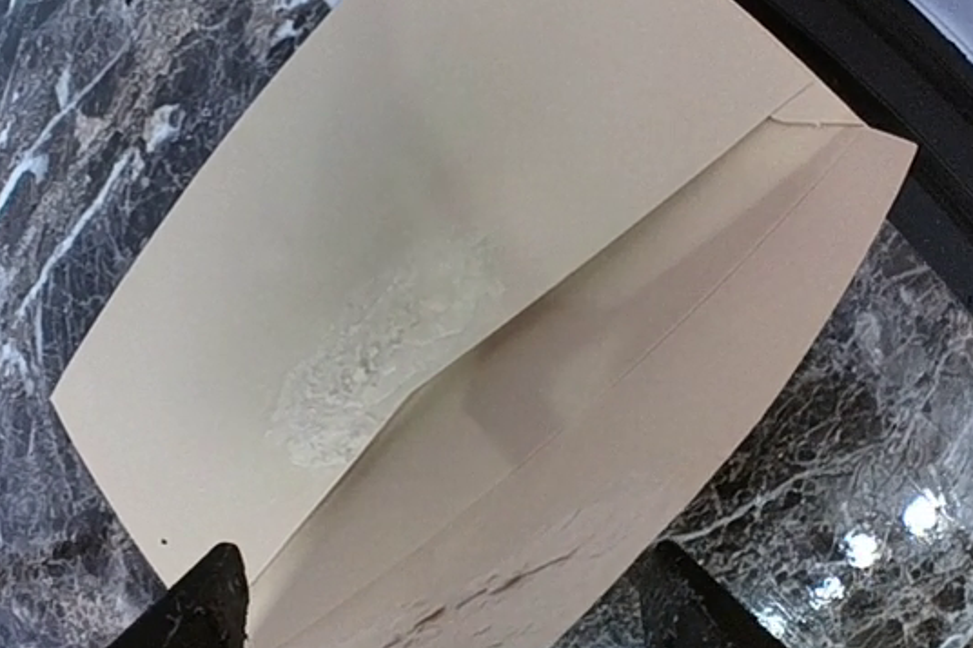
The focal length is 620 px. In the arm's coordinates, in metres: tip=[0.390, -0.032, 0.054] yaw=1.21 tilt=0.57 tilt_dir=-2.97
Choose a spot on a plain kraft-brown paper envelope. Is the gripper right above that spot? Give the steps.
Plain kraft-brown paper envelope: pixel (518, 88)
Going straight down, the gripper lands at: (496, 509)
Error right in the image ≈ 0.005 m
Error up in the image ≈ 0.091 m
Image right, in the arm's axes = (cos(yaw), sin(yaw)) = (cos(1.21), sin(1.21)) = (0.353, 0.936)
Image up, in the arm's axes = (-sin(yaw), cos(yaw)) = (-0.936, 0.353)
Move = error right · image right + error up · image up = 0.005 · (0.353, 0.936) + 0.091 · (-0.936, 0.353) = (-0.083, 0.037) m
Target = tip + move = (0.390, -0.032) + (-0.083, 0.037) = (0.307, 0.005) m
Distance to move = √((-0.083)² + 0.037²) = 0.091 m
Lined up (within 0.02 m)? 0.091 ≥ 0.02, so no
